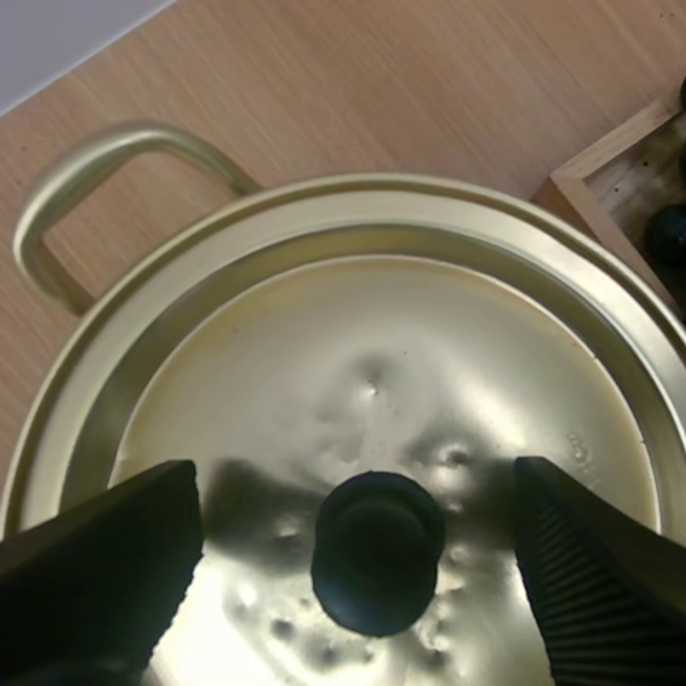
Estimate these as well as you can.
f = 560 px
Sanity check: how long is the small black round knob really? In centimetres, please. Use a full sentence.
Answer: The maximum extent of the small black round knob is roughly 3.2 cm.
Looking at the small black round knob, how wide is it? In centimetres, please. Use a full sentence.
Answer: The estimated width of the small black round knob is 2.3 cm.
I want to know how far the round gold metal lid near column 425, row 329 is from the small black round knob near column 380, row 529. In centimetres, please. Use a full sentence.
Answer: A straight line from the round gold metal lid near column 425, row 329 to the small black round knob near column 380, row 529 would be 5.1 cm long.
